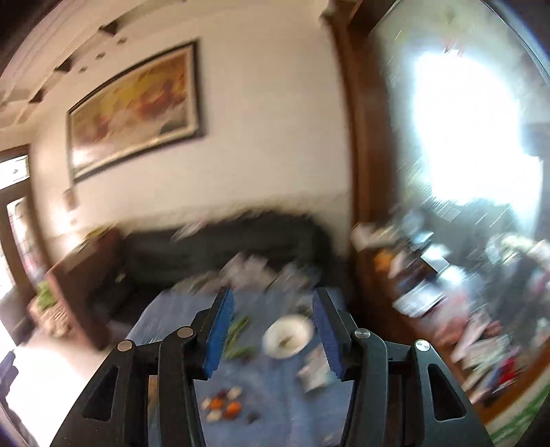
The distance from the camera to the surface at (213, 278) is 1.424 m.
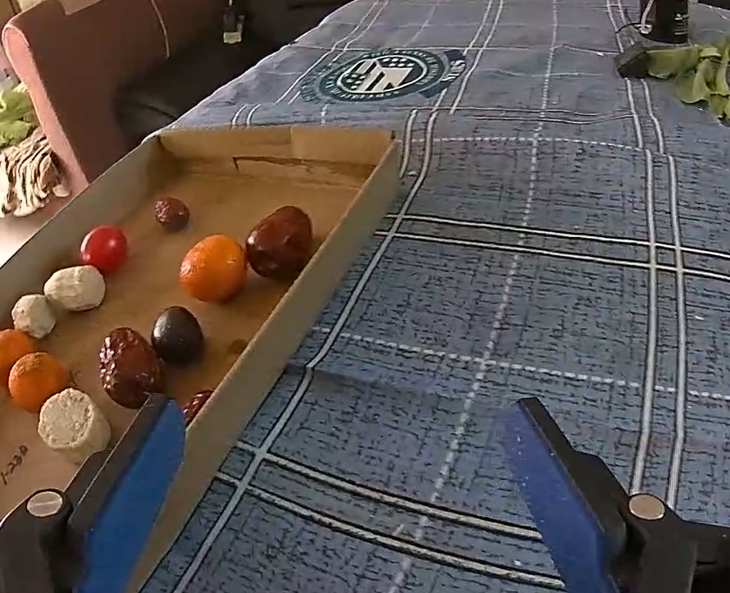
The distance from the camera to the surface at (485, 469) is 0.173 m.
